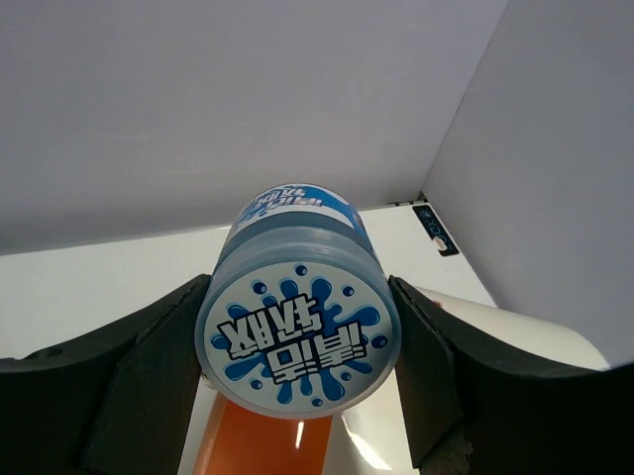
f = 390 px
1. At what distance from the camera does the spot at pixel (x=153, y=214) appear? A rough figure will do. Answer in a sentence.
The scene depth at the spot at pixel (x=153, y=214) is 57 cm.
2. Looking at this photo, what's the depth of the spot at pixel (x=275, y=32)? A rough figure will do. Answer in a sentence.
Seen from the camera, the spot at pixel (x=275, y=32) lies at a depth of 43 cm.
3. How much farther away does the organizer at (x=263, y=446) sit than the spot at pixel (x=557, y=450)? A rough figure will do. Answer in a sentence.
From the camera, the organizer at (x=263, y=446) is more distant than the spot at pixel (x=557, y=450) by 12 cm.
4. What margin of depth does the spot at pixel (x=467, y=114) have over the spot at pixel (x=156, y=93)? A rough figure will do. Answer in a sentence.
In this image, the spot at pixel (x=467, y=114) is behind the spot at pixel (x=156, y=93) by roughly 14 cm.
